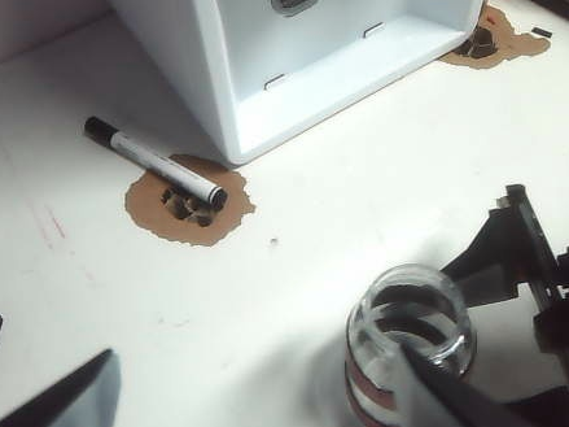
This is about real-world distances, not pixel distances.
Q1. how far is it the spot at <90, 178> to the spot at <191, 210>
A1. about 9.6 cm

Q2. How far does the spot at <27, 248> lie from the point of view of this shot?
A2. about 45.1 cm

Q3. Range to the spot at <104, 117>?
A3. about 51.7 cm

